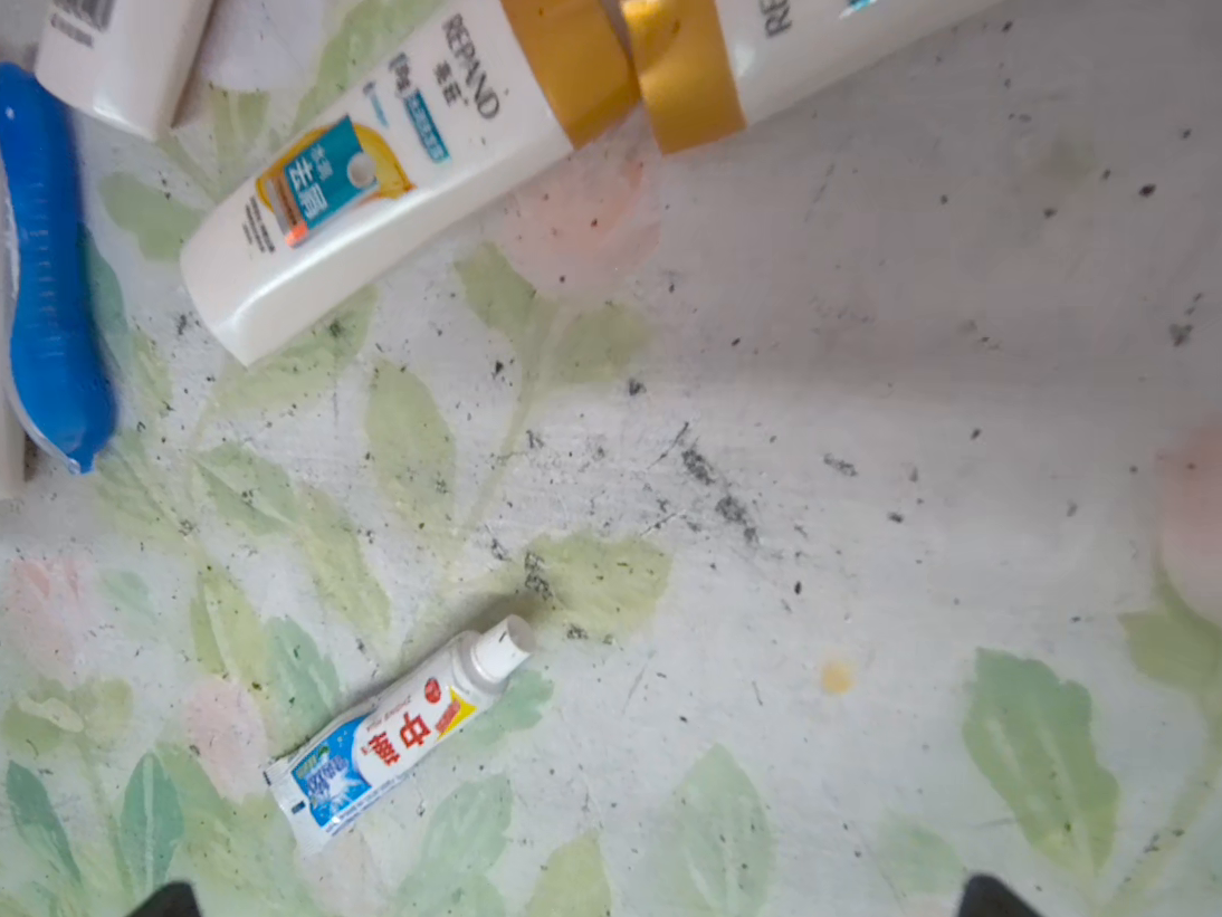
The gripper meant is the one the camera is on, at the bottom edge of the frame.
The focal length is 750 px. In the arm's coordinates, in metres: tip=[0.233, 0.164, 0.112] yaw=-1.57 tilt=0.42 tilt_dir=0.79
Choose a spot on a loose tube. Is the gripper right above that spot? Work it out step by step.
Loose tube: pixel (392, 745)
Spot straight below the gripper: (700, 623)
Offset right in the picture ≈ -0.080 m
Offset up in the picture ≈ -0.035 m
Picture right, in the arm's axes = (cos(yaw), sin(yaw)) = (cos(-1.57), sin(-1.57)) = (0.001, -1.000)
Picture up, in the arm's axes = (-sin(yaw), cos(yaw)) = (1.000, 0.001)
Move = offset right × picture right + offset up × picture up = -0.080 × (0.001, -1.000) + (-0.035) × (1.000, 0.001) = (-0.035, 0.080) m
Target = tip + move = (0.233, 0.164) + (-0.035, 0.080) = (0.198, 0.244) m
Length of the move = √((-0.035)² + 0.080²) = 0.087 m
Lined up (within 0.02 m)? 0.087 ≥ 0.02, so no
